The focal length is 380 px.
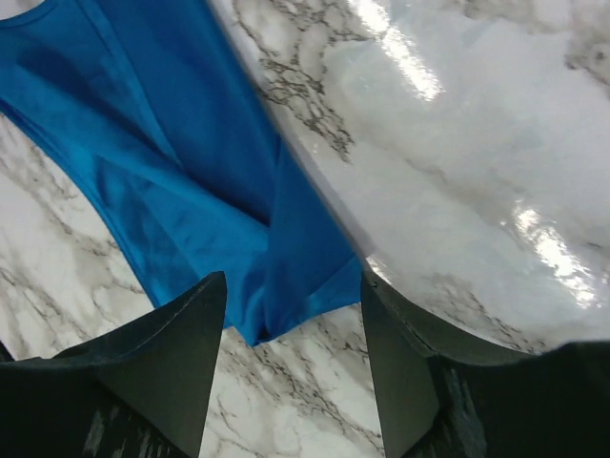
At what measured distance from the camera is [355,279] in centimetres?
19.7

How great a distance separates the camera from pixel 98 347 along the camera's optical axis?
0.250 feet

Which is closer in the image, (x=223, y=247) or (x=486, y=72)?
(x=486, y=72)

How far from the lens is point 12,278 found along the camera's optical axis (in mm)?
324

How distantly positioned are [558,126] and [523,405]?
0.15 meters

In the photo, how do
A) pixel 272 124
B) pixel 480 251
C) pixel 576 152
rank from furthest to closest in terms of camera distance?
1. pixel 272 124
2. pixel 480 251
3. pixel 576 152

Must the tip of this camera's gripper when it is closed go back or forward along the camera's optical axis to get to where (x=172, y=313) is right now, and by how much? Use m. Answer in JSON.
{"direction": "back", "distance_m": 0.049}

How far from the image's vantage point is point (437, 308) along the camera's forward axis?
0.19 meters

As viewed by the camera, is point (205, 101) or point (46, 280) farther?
point (46, 280)

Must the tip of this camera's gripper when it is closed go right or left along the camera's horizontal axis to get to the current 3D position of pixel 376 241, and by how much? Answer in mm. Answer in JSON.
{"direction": "right", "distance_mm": 42}

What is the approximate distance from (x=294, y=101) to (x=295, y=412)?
0.634 ft

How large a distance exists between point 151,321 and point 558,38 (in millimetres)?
180

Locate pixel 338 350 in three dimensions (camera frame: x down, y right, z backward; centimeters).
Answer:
(7.1, 1.8, -22.1)

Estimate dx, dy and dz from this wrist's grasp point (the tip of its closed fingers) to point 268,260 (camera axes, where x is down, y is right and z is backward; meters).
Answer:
(-0.004, -0.015, -0.054)

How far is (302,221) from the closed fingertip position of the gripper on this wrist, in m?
0.05

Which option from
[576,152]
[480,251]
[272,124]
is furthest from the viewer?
[272,124]

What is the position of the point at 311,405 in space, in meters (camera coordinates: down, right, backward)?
(0.112, 0.002, -0.239)

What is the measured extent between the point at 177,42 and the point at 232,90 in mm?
44

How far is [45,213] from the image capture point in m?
0.29

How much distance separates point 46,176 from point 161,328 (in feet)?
0.84

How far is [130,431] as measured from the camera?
0.07 metres

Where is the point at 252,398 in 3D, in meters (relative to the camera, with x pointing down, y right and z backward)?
(0.115, -0.038, -0.256)

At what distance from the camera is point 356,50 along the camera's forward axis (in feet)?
0.58

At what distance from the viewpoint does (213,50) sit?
0.20 meters

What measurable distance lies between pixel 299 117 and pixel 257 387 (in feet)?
0.58

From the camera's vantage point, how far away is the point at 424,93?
0.17 metres

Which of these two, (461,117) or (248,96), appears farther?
(248,96)
